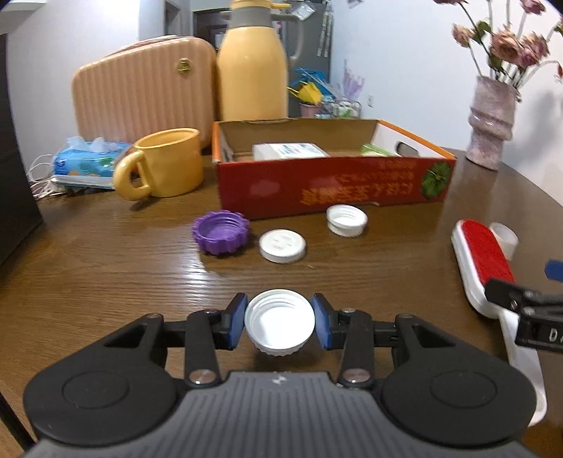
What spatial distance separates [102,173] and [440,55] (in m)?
1.35

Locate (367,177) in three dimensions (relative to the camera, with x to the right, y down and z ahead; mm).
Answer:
(102, -68, 291)

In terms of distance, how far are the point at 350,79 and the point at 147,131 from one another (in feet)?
7.04

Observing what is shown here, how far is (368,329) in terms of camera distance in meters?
0.09

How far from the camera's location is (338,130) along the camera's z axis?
1.583 ft

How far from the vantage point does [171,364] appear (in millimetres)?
151

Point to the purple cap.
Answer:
[220,236]

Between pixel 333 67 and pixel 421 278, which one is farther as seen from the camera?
pixel 333 67

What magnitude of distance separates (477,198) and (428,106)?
0.97 metres

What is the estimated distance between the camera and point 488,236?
8.85 inches

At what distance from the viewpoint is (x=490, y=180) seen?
0.45 metres

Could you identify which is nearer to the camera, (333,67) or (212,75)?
(212,75)

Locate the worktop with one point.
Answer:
(106, 268)

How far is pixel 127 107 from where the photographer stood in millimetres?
399

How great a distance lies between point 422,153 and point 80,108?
655 mm

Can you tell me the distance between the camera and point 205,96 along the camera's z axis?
42.1 cm

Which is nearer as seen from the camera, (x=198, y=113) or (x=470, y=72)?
(x=198, y=113)

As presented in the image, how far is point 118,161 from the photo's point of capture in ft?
1.22

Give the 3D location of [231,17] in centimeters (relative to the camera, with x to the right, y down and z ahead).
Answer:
(-9.2, -41.1, 36.5)
